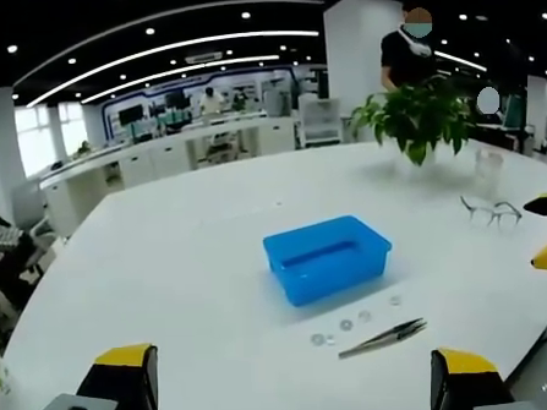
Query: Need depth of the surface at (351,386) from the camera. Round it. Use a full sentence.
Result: The surface at (351,386) is at a depth of 0.21 meters.
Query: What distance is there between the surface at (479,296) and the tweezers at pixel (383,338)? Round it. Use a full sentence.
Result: Measured point to point, the surface at (479,296) and the tweezers at pixel (383,338) are 0.17 meters apart.
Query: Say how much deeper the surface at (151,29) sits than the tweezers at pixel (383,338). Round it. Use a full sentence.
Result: Subtracting the depth of the tweezers at pixel (383,338) from that of the surface at (151,29) gives 2.70 meters.
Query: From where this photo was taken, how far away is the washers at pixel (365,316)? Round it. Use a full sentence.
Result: The depth of the washers at pixel (365,316) is 0.30 meters.
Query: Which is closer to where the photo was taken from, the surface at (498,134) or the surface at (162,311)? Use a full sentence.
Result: Of the surface at (498,134) and the surface at (162,311), the lower depth value goes to the surface at (162,311).
